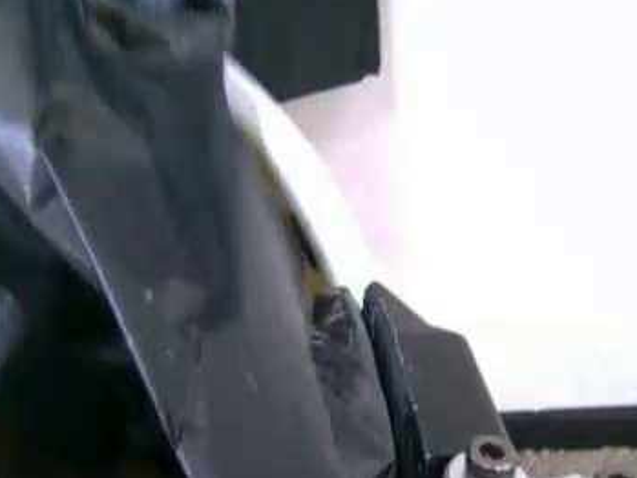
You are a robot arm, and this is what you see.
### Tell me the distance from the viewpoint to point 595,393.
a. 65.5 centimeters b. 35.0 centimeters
a.

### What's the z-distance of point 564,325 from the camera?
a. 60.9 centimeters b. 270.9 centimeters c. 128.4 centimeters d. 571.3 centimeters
a.

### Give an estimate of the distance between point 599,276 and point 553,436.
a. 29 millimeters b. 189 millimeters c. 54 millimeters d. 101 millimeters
b.

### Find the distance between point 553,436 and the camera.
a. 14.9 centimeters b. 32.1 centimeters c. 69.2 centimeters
c.

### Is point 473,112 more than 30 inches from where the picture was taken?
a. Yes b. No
b.

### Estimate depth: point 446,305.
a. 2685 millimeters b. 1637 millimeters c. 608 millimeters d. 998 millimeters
c.

